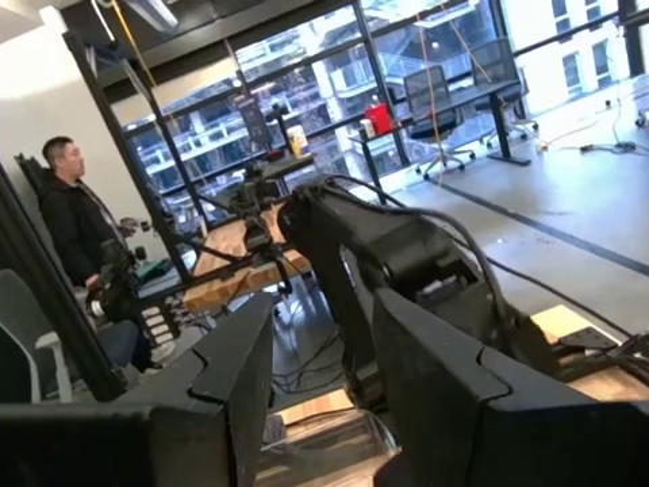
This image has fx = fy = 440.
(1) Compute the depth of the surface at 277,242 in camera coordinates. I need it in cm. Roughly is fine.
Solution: 183 centimeters
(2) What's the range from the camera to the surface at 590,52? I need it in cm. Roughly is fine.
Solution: 482 centimeters
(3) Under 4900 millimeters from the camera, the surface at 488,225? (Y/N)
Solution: Y
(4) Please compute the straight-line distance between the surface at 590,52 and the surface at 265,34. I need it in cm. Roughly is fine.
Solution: 345 centimeters
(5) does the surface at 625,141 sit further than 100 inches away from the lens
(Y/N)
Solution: Y
